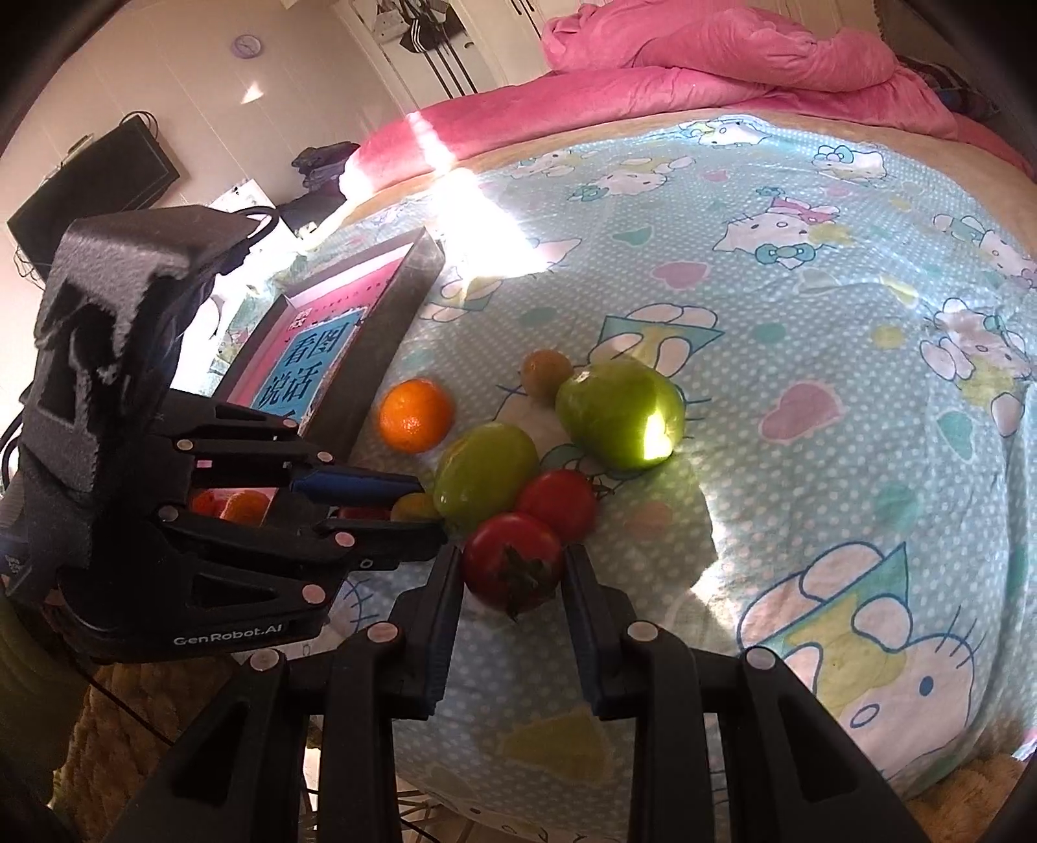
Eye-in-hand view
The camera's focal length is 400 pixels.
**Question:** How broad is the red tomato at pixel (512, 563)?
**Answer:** 2.9 centimetres

